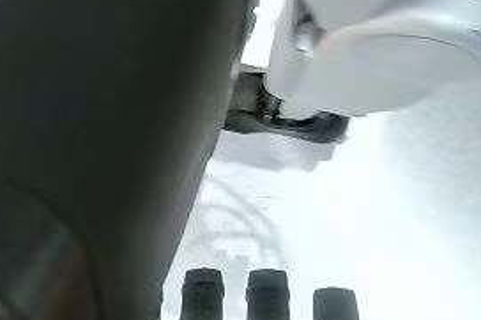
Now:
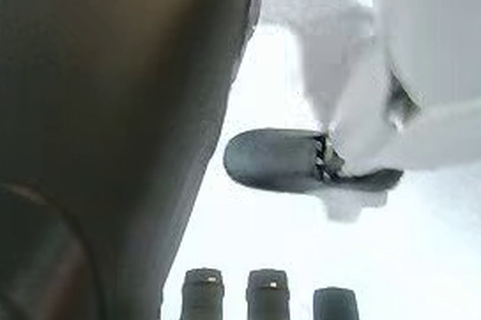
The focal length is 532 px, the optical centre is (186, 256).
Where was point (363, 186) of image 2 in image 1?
[304, 132]
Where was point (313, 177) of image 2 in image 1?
[255, 117]
